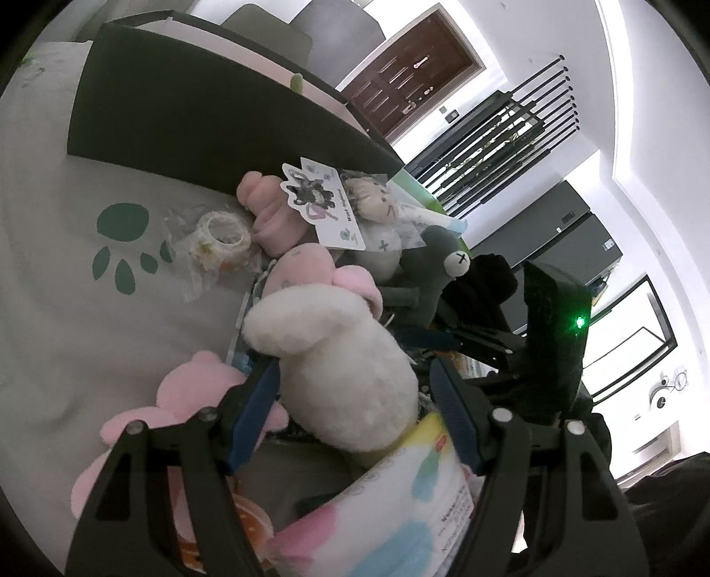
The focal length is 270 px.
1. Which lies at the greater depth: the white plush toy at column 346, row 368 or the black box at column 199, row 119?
That would be the black box.
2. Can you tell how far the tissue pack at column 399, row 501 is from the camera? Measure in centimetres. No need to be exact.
Looks like 10 centimetres.
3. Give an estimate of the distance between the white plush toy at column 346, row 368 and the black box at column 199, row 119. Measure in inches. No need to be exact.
Looks like 8 inches.
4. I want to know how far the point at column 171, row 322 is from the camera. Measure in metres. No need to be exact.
I'd say 0.13 metres.
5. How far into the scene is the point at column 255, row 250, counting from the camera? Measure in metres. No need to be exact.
That's 0.19 metres.
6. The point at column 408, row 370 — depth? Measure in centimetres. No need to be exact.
That's 15 centimetres.
